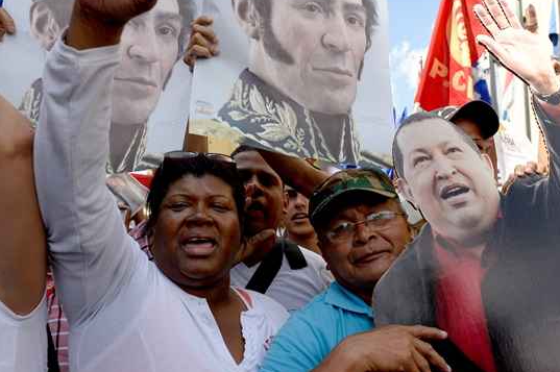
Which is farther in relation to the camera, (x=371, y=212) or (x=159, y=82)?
(x=159, y=82)

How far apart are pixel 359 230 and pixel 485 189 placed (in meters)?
0.39

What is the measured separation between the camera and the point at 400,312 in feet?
6.05

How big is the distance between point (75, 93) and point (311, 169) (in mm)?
1576

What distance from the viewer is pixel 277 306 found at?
2283 mm

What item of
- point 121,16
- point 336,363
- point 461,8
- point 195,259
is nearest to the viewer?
point 121,16

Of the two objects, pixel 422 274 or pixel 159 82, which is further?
pixel 159 82

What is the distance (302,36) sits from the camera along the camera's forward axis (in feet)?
8.22

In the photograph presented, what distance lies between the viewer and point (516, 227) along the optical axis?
1795 mm

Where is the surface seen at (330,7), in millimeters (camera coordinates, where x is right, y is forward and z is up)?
(167, 2534, 593)

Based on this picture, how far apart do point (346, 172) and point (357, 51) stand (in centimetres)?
56

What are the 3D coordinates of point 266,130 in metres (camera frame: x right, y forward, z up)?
(-0.04, 2.46, 0.18)

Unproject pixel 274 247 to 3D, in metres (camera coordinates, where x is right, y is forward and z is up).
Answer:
(-0.02, 2.84, -0.23)

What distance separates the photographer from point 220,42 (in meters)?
2.49

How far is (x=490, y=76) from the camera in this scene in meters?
12.6

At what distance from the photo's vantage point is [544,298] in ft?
5.72

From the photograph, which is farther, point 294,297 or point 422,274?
point 294,297

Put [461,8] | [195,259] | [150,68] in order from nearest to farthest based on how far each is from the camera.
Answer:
[195,259] → [150,68] → [461,8]

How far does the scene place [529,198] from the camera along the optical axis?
71.3 inches

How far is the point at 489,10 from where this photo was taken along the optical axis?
1.99m

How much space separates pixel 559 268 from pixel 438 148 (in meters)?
0.40

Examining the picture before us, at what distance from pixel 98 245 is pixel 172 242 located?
44 centimetres

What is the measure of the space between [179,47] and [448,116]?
3.32ft
